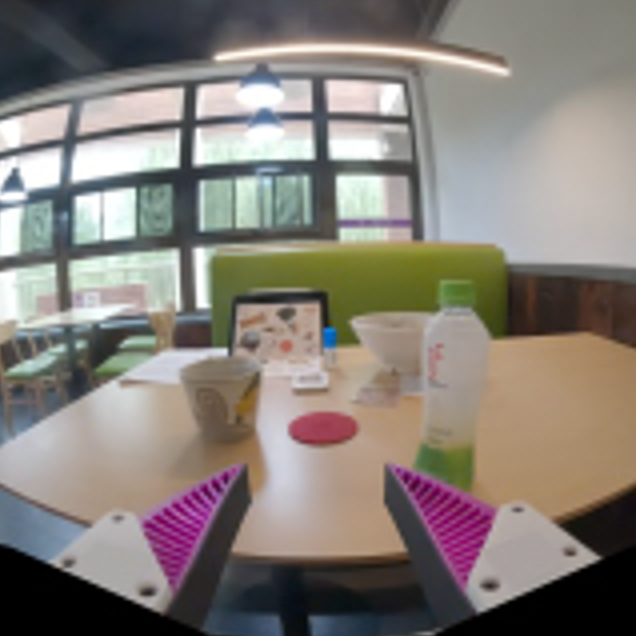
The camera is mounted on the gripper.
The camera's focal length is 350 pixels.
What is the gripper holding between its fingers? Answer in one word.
Nothing
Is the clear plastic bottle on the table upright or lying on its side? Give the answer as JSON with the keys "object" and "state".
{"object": "clear plastic bottle", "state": "upright"}
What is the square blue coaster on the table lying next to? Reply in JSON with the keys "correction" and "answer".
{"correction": "The coaster on the table is round and red, not square and blue.", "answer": "The round red coaster lies next to the patterned cup."}
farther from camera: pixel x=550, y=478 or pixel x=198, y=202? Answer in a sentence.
Comparing how far pixel x=550, y=478 and pixel x=198, y=202 are from the camera, the farther is pixel x=198, y=202.
